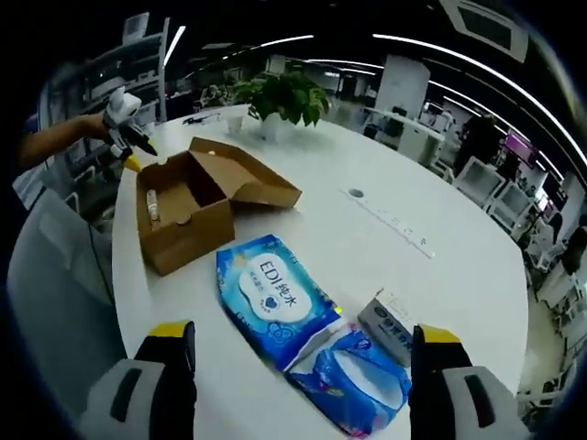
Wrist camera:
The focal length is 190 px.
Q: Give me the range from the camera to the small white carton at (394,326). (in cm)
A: Along the camera's viewing axis, the small white carton at (394,326) is 20.1 centimeters out.
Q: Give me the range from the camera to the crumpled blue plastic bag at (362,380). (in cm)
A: Along the camera's viewing axis, the crumpled blue plastic bag at (362,380) is 14.4 centimeters out.
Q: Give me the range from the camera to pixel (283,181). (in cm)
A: Along the camera's viewing axis, pixel (283,181) is 41.2 centimeters out.
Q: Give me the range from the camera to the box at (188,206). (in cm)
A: Along the camera's viewing axis, the box at (188,206) is 38.3 centimeters out.
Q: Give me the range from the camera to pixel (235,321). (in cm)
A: Along the camera's viewing axis, pixel (235,321) is 23.5 centimeters out.
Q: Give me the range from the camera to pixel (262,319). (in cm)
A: Along the camera's viewing axis, pixel (262,319) is 21.2 centimeters out.
